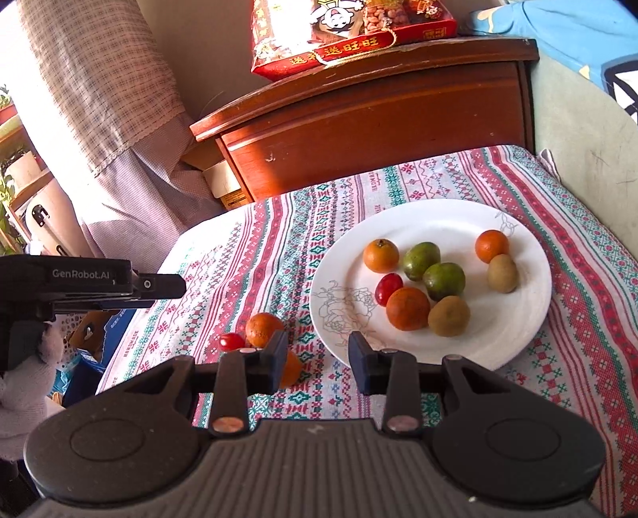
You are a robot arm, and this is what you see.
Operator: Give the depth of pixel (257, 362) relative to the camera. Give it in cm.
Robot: That's 10 cm.
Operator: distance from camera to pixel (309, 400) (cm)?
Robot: Roughly 19 cm from the viewpoint.
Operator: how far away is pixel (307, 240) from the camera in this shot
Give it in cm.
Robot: 33 cm or so.
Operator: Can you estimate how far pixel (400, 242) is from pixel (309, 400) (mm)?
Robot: It's about 165 mm.
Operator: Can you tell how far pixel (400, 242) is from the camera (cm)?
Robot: Close to 27 cm.
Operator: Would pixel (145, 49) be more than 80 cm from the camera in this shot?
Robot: No.
